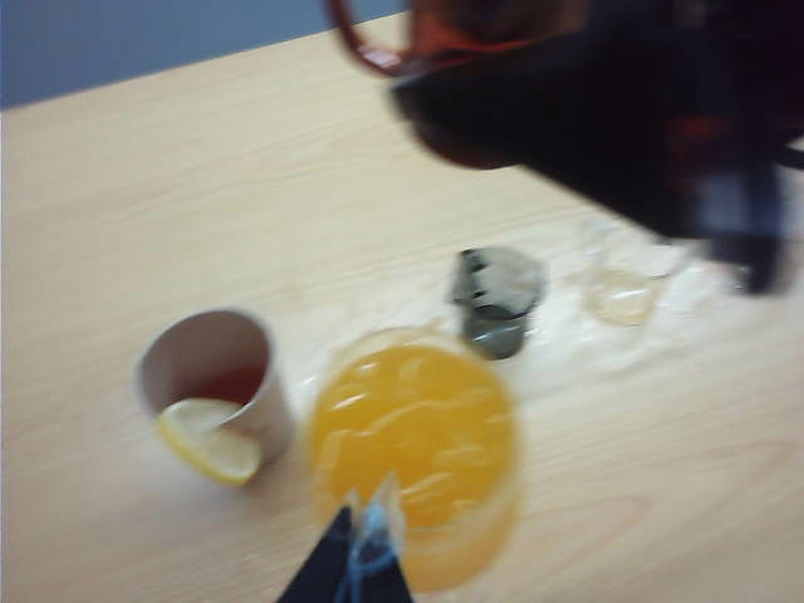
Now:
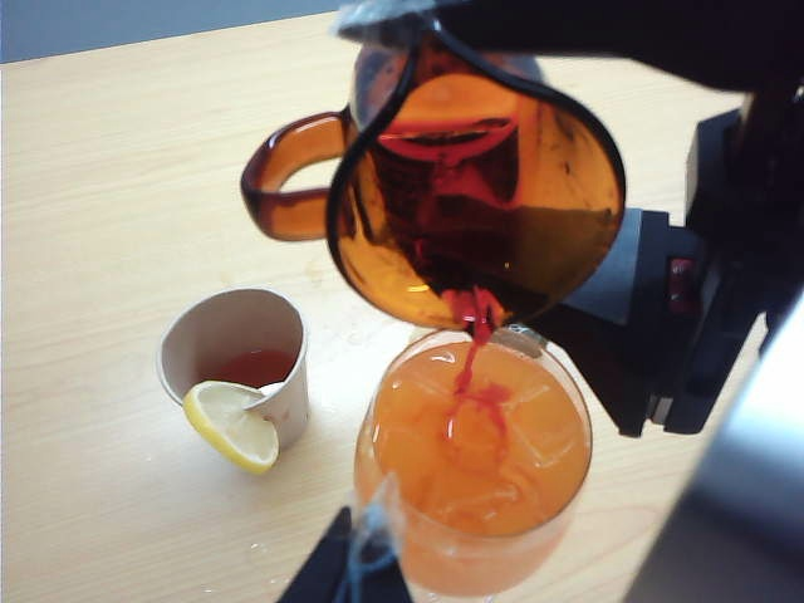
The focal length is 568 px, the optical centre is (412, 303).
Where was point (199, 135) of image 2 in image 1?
[178, 165]
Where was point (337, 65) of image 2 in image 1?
[309, 88]
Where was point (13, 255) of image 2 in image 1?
[3, 293]
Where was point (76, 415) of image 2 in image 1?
[67, 443]
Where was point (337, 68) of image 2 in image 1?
[309, 91]
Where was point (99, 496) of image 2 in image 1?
[93, 520]
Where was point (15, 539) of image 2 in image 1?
[14, 566]
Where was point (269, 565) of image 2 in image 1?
[258, 577]
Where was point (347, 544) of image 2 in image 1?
on the gripper
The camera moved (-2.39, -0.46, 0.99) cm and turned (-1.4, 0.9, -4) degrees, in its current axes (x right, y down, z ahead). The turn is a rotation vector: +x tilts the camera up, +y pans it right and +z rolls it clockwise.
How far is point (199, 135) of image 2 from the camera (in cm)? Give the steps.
In image 1: (178, 165)
Lens distortion: small
With the camera's turn undone = (178, 165) rotated by (1.4, -0.9, 4) degrees = (177, 133)
Disparity in x = 177 − 199 = -22 px
Pixels from centre = 177 − 412 = -235 px
Depth = (focal length × move right − pixels from centre × move ahead) / disparity = (568 × (-2.39) − (-235) × 0.99) / (-22) = (-1357.52 − (-232.65)) / (-22) = -1124.87 / (-22) = 51.1 cm
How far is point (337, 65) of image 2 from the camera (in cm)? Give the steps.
In image 1: (309, 88)
Lens distortion: small
With the camera's turn undone = (309, 88) rotated by (1.4, -0.9, 4) degrees = (315, 64)
Disparity in x = 315 − 337 = -22 px
Pixels from centre = 315 − 412 = -97 px
Depth = (focal length × move right − pixels from centre × move ahead) / disparity = (568 × (-2.39) − (-97) × 0.99) / (-22) = (-1357.52 − (-96.03)) / (-22) = -1261.49 / (-22) = 57.3 cm
